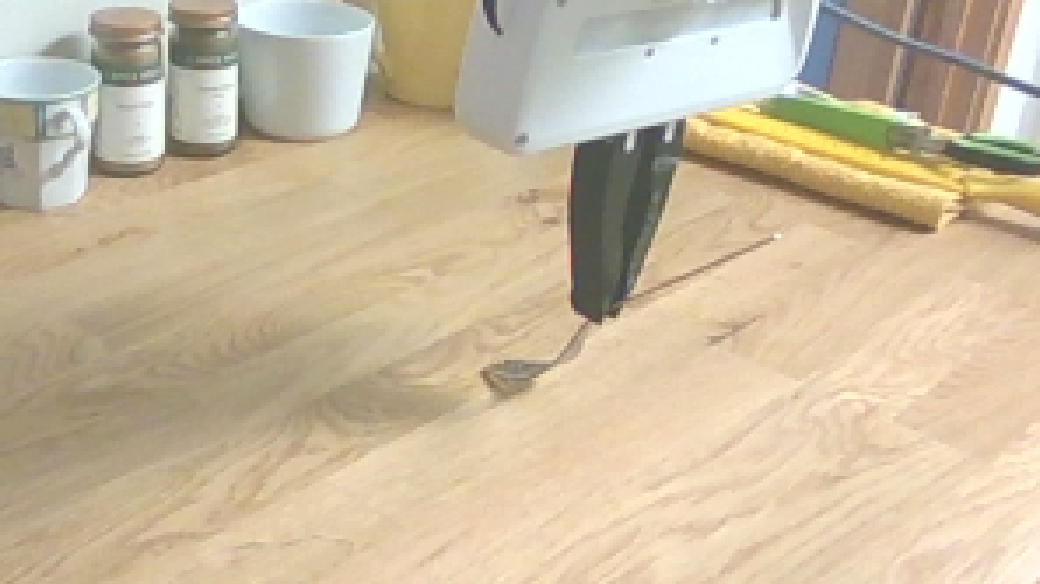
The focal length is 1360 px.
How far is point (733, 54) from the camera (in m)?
0.61
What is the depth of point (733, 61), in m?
0.61
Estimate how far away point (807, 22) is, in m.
0.63
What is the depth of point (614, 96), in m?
0.56
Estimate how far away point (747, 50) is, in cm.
61.3
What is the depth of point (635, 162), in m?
0.60
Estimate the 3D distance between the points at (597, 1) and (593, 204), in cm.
11.3
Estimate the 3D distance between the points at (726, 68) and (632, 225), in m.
0.08
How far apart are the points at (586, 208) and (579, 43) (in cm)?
10.5
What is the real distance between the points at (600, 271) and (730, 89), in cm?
10.1
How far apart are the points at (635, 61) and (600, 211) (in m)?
0.08
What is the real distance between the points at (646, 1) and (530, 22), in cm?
6.8
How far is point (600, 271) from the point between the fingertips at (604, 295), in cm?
2.3
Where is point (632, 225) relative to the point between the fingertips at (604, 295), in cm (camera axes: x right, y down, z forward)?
0.7, -3.3, -2.6
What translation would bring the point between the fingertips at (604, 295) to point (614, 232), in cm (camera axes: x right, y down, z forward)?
-0.2, -3.0, -3.3
